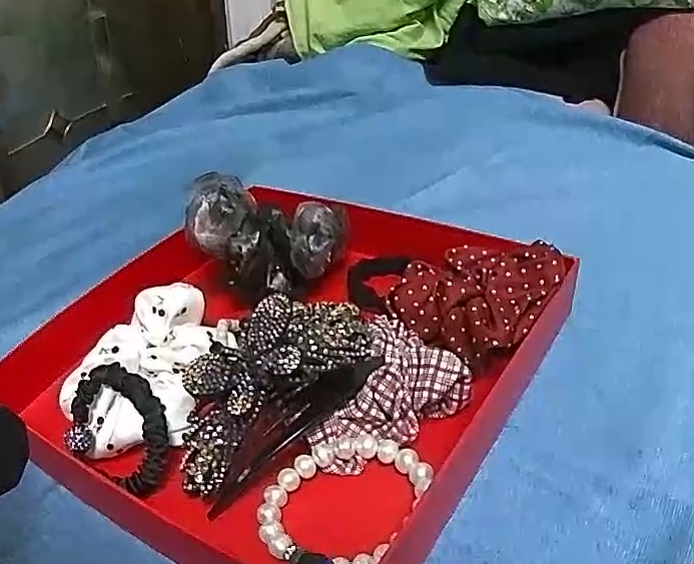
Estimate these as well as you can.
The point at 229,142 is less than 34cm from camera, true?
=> No
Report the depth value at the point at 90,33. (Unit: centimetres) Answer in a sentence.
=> The point at 90,33 has a depth from the camera of 100.1cm.
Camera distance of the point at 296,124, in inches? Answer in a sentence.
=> The point at 296,124 lies at roughly 25.1in from the camera.
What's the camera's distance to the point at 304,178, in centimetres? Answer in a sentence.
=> The camera sees the point at 304,178 at a depth of 51.7cm.
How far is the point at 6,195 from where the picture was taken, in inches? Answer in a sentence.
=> The z-distance from the camera to the point at 6,195 is 37.2in.
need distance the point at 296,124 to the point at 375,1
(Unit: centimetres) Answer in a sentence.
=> The point at 296,124 and the point at 375,1 sit about 23.0cm from each other.
